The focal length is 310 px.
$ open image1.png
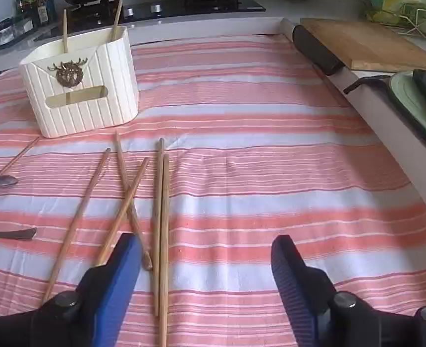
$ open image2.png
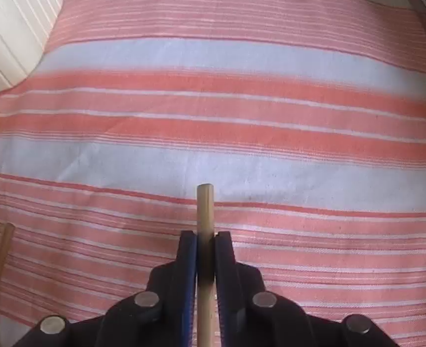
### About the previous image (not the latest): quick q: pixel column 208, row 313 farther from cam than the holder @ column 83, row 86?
No

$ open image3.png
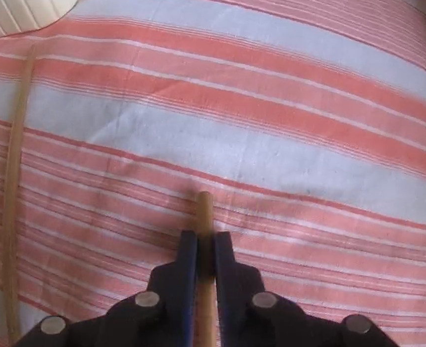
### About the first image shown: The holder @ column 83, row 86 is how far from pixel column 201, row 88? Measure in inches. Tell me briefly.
I'd say 8 inches.

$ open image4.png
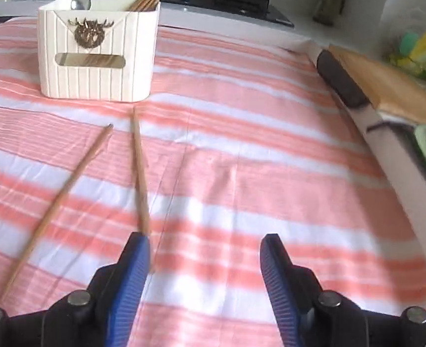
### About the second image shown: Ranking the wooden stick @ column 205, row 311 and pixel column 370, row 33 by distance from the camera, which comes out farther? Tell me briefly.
pixel column 370, row 33

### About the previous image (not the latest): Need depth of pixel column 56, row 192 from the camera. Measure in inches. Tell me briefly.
That's 5 inches.

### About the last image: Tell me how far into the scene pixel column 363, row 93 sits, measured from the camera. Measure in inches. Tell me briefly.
The camera is 17 inches from pixel column 363, row 93.

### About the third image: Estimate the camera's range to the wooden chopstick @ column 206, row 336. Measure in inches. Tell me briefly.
Depth: 4 inches.

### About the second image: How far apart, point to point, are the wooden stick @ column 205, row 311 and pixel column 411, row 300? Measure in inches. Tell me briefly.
~4 inches

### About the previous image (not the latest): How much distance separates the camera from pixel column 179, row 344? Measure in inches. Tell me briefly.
It's roughly 3 inches from the lens.

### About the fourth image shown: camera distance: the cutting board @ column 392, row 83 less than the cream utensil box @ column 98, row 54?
No

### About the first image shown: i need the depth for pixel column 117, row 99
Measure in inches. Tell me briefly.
Roughly 16 inches from the viewpoint.

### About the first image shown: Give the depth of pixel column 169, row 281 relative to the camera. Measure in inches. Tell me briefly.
Estimated at 9 inches.

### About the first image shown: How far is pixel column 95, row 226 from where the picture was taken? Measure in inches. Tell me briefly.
Roughly 11 inches.

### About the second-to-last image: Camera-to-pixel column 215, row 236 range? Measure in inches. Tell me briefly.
5 inches.

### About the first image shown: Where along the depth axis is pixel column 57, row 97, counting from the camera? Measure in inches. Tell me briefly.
I'd estimate 15 inches.

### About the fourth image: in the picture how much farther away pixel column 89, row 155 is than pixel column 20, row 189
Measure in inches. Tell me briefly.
About 2 inches further away.

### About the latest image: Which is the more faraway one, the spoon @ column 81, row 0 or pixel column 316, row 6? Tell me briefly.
Pixel column 316, row 6 sits farther back.

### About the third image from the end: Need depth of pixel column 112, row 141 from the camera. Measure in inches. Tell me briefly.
Around 6 inches.

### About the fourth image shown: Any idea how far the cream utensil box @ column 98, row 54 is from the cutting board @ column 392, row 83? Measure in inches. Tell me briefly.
20 inches or so.

